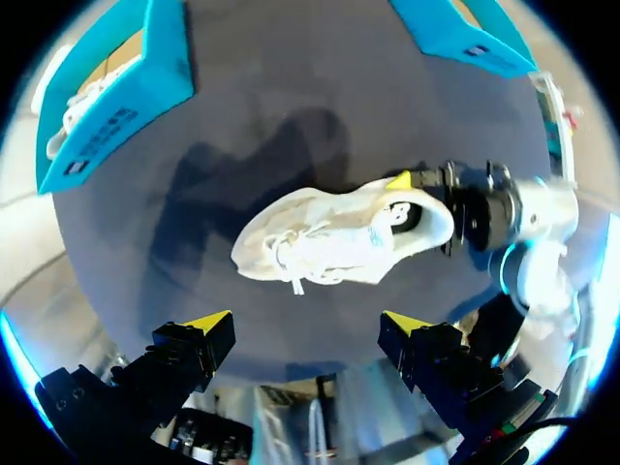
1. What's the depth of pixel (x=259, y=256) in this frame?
247 mm.
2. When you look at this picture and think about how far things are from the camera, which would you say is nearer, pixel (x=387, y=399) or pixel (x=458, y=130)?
Pixel (x=458, y=130).
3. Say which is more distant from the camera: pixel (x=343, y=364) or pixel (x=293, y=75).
Pixel (x=343, y=364).
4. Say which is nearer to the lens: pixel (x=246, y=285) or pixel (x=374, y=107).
Pixel (x=374, y=107).
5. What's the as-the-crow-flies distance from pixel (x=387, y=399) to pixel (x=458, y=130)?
798 mm.
